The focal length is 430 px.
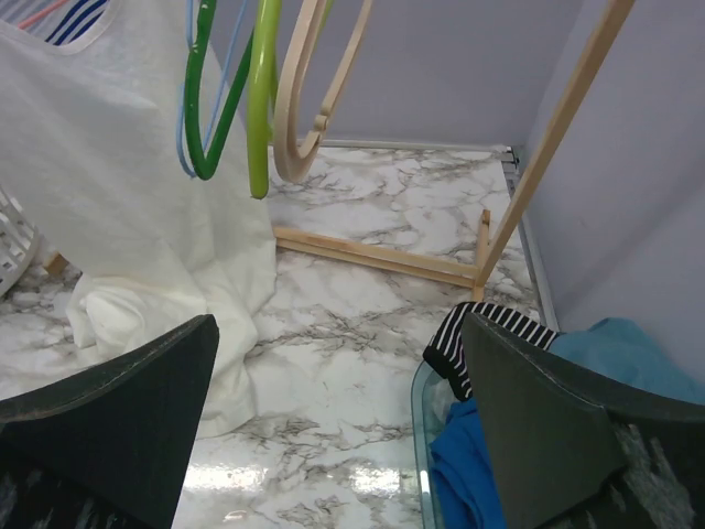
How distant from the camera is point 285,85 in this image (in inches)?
7.45

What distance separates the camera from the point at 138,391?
0.312 feet

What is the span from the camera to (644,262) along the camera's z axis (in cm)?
47.8

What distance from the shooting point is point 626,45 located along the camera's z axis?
51.6 centimetres

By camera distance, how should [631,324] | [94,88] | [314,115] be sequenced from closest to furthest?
[94,88] → [631,324] → [314,115]

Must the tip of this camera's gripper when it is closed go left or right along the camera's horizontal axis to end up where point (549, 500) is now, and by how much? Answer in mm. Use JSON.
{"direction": "right", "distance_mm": 45}

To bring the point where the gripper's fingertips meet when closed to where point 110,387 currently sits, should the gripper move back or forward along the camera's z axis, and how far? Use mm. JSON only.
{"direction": "back", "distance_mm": 63}

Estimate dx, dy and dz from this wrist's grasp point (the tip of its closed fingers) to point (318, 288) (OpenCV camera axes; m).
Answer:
(-0.046, 0.011, 0.466)

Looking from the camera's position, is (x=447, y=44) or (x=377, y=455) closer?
(x=377, y=455)

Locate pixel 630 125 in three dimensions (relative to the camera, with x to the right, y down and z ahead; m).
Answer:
(0.326, -0.168, 0.507)

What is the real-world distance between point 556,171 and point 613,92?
0.15 metres

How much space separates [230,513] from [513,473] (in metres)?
0.44

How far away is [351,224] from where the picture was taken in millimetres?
687

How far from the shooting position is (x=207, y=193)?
56.9cm

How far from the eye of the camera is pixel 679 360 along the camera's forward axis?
1.389ft

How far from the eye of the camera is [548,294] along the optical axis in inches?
25.21

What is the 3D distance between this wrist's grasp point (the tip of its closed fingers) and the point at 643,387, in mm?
354

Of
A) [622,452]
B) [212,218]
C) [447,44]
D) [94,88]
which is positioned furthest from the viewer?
[447,44]

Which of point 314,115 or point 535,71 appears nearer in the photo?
point 535,71

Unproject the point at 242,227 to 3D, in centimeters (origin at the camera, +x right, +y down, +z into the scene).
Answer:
(-16.0, -5.6, 61.3)

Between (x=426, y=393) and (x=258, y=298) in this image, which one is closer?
(x=426, y=393)

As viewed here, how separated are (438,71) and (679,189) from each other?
411 millimetres

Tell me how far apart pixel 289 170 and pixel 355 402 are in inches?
14.66

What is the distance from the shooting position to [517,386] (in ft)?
0.33

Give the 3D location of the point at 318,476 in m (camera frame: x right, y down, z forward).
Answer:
(-0.041, 0.232, 0.476)

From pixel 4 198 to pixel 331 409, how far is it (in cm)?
57.6

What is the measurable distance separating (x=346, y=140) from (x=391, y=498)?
1.949ft
